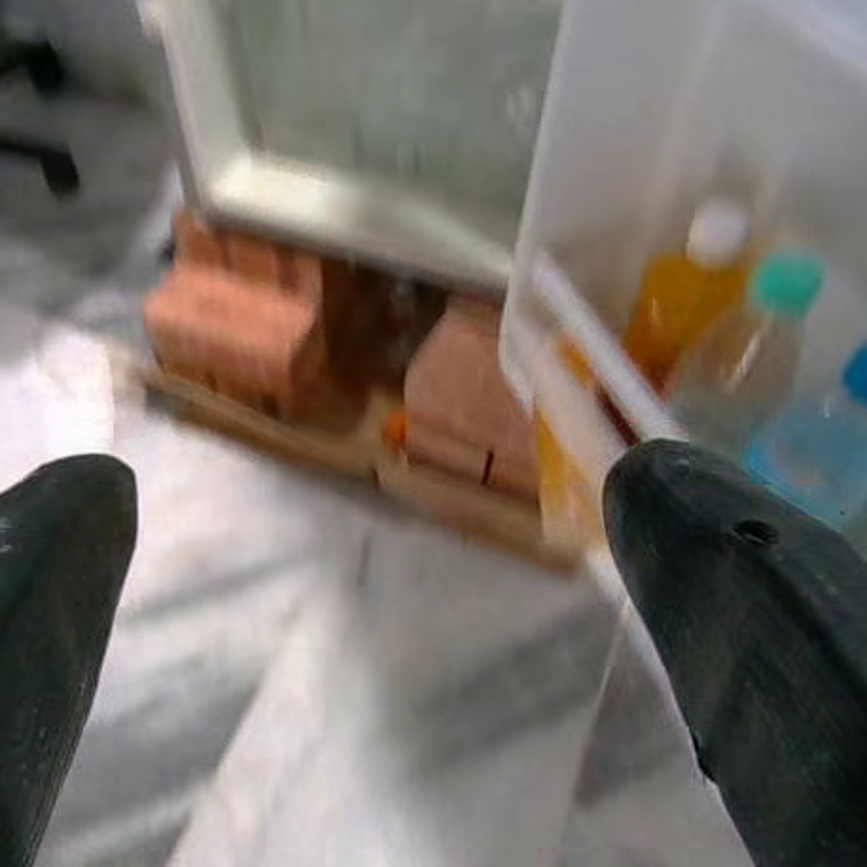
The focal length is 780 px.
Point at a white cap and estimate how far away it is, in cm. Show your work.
Position in the image: (718, 231)
Endpoints: (708, 265), (730, 199)
Size in pixels = √((730 - 708)² + (265 - 199)²) = 70 px
Real size ≈ 3.7 cm
Depth = focal length · real size / size in pixels = 780 · 3.7 / 70 = 41.2 cm
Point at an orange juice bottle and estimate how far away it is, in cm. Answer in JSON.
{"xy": [690, 284], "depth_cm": 42.4}
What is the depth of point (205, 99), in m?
0.794
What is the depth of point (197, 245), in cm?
91.5
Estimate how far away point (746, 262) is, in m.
0.407
